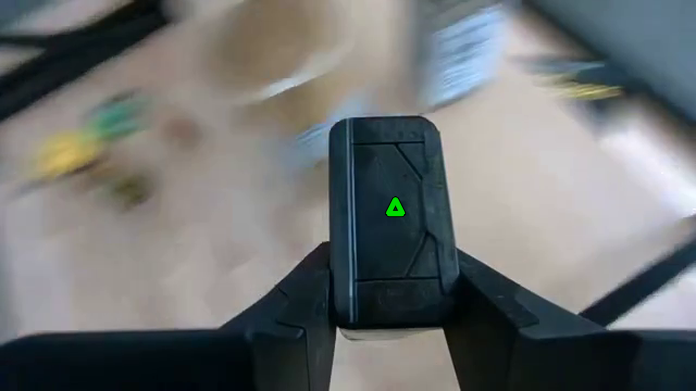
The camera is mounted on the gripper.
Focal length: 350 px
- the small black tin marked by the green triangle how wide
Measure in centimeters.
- The small black tin marked by the green triangle measures 3.0cm across.
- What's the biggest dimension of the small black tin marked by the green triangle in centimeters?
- From one end to the other, the small black tin marked by the green triangle is roughly 5.4cm.
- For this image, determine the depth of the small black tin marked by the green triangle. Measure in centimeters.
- The estimated depth of the small black tin marked by the green triangle from the camera is 8.7cm.
